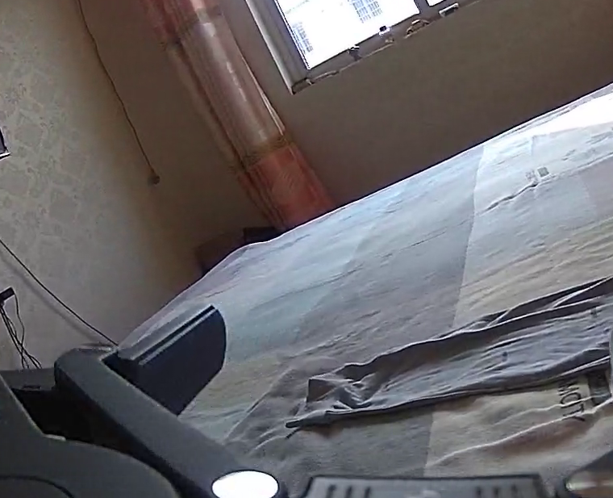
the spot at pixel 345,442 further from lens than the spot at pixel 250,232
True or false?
false

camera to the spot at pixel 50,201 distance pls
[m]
2.1 m

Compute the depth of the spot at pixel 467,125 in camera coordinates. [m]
2.5 m

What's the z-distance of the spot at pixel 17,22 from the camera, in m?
2.2 m

